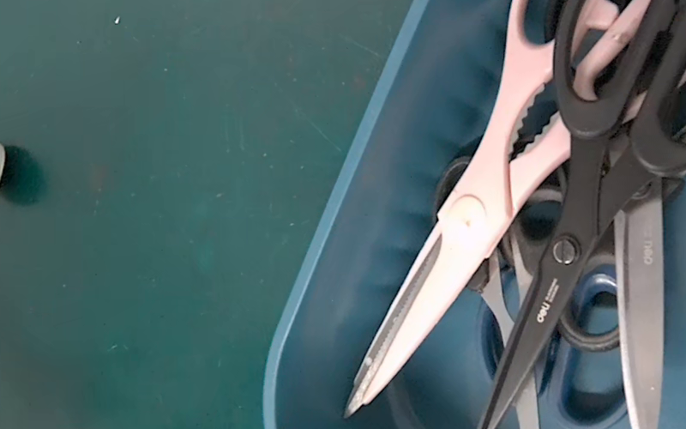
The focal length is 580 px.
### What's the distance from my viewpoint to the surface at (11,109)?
Approximately 46.5 cm.

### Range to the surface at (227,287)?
Approximately 32.7 cm.

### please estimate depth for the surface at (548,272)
Approximately 19.4 cm.

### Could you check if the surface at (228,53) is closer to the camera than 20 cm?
No.

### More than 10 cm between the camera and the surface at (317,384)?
Yes.

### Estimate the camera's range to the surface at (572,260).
Approximately 18.5 cm.

